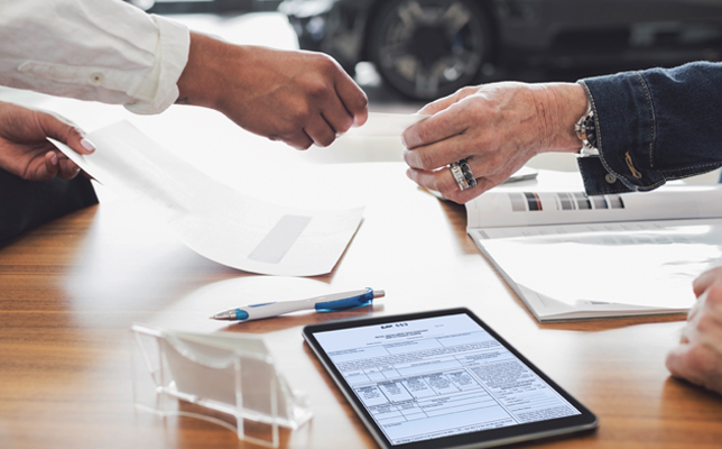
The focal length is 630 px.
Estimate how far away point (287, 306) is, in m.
0.697
